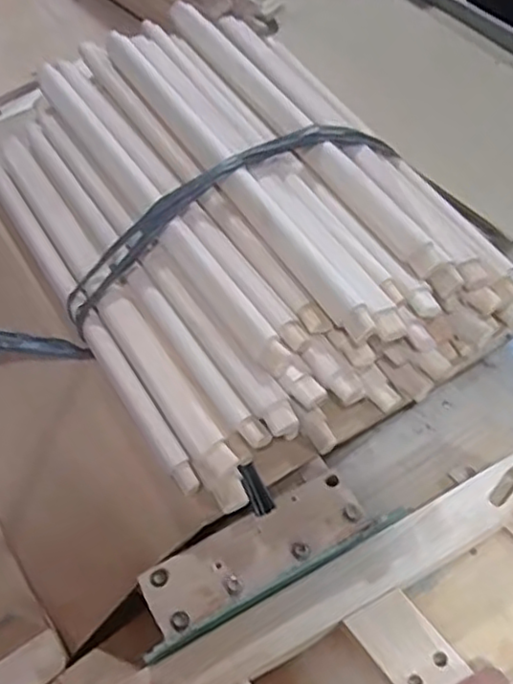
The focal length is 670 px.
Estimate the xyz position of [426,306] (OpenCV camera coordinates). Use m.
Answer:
(0.131, -0.027, 0.524)

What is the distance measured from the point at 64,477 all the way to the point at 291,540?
19.7cm

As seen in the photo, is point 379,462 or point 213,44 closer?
point 379,462

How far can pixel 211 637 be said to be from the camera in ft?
1.513

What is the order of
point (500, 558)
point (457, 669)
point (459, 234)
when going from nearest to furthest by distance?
point (457, 669)
point (500, 558)
point (459, 234)

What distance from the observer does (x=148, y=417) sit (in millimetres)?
514

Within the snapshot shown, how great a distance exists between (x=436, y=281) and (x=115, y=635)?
0.374 meters

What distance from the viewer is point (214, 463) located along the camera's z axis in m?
0.465

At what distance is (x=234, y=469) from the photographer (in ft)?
1.552

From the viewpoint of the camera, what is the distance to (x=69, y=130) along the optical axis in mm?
665

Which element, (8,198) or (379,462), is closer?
(379,462)

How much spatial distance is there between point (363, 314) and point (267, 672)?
10.66 inches

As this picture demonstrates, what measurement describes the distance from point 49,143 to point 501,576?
56.8 cm

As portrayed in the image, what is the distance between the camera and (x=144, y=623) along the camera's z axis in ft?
1.653

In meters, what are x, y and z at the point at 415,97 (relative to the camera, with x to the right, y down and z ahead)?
(0.197, -0.303, 0.856)

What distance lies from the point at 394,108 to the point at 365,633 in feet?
2.053

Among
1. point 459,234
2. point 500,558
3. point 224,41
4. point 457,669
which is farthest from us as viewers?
point 224,41

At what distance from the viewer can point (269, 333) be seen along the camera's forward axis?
48.0 centimetres

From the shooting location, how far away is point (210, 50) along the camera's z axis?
25.80 inches

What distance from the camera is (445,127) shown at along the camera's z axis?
2.755 ft

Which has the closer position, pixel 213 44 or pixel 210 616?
pixel 210 616

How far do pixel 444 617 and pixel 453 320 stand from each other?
0.238 meters

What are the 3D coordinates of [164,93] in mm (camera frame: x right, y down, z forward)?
(-90, -240, 657)
